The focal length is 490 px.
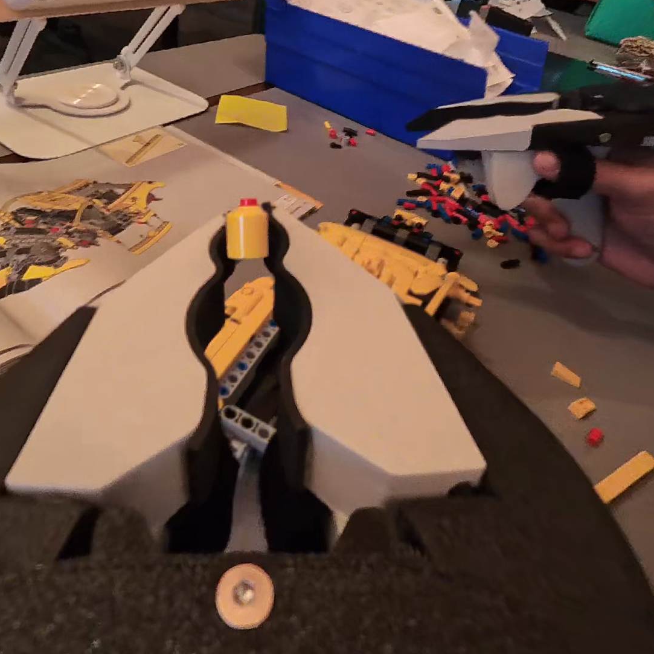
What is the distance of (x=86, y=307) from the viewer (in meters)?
0.088

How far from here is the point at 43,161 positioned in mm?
359

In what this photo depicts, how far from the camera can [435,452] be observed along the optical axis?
0.074 metres

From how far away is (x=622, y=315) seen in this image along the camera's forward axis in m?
0.396

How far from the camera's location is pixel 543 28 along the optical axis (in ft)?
4.039

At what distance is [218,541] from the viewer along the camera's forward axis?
21.2 cm

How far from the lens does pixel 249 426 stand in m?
0.208

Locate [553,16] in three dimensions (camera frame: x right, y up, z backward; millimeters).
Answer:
(645, 917, -1412)

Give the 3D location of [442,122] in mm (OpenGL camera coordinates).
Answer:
(77, 145, -336)

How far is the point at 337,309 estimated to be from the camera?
0.315ft

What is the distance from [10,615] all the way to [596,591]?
0.062 meters

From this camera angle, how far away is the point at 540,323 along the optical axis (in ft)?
1.202

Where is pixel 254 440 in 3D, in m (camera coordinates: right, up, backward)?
(-0.031, -0.043, -0.200)
